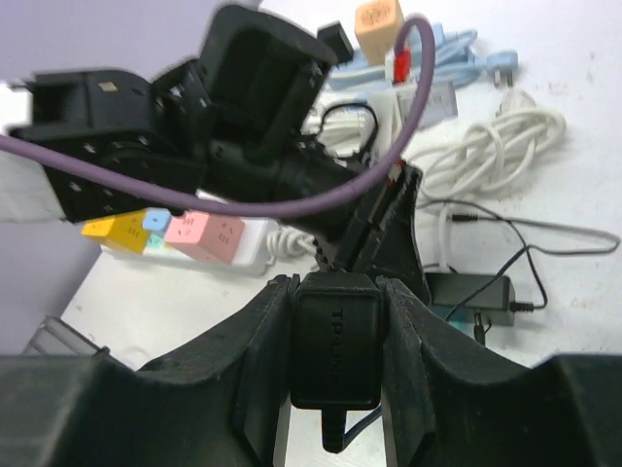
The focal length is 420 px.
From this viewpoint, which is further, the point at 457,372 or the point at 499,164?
the point at 499,164

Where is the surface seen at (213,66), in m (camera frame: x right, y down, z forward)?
(-0.052, -0.090, 0.233)

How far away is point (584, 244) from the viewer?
37.0 cm

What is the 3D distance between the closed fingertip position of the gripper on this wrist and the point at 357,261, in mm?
148

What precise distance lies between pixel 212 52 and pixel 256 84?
0.092 feet

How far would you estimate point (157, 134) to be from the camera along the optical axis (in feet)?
0.751

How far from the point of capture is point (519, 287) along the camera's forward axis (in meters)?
0.381

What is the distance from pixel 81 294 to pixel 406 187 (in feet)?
1.966

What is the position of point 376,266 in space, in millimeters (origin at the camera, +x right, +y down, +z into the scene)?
(48, 24, 304)

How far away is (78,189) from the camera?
9.05 inches

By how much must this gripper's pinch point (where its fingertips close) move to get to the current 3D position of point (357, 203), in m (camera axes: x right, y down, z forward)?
(0.023, -0.038, 0.136)

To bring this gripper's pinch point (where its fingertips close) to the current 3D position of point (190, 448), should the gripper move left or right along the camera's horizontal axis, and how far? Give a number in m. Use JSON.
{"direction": "left", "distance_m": 0.025}

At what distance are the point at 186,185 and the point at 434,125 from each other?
0.363m

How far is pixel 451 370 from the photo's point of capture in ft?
0.211

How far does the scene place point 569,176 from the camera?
40.4 cm

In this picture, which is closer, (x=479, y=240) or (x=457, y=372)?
(x=457, y=372)

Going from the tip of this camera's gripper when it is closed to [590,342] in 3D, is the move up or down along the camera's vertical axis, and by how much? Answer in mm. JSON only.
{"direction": "down", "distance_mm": 74}

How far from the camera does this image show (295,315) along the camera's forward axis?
0.119 metres

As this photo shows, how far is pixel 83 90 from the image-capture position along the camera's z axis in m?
0.235

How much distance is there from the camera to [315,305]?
0.390 ft

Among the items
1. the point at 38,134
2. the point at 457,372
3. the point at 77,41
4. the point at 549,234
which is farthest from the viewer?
the point at 77,41

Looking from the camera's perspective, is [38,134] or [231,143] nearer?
[38,134]

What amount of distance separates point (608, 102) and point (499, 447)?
50.2 cm

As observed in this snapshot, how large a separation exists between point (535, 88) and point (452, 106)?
0.264 meters

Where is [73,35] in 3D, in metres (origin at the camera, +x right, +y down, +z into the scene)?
(-0.342, -0.286, 0.633)

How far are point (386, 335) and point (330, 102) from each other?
546mm

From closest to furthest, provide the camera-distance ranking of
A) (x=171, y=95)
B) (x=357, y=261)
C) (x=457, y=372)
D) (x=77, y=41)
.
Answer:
1. (x=457, y=372)
2. (x=171, y=95)
3. (x=357, y=261)
4. (x=77, y=41)
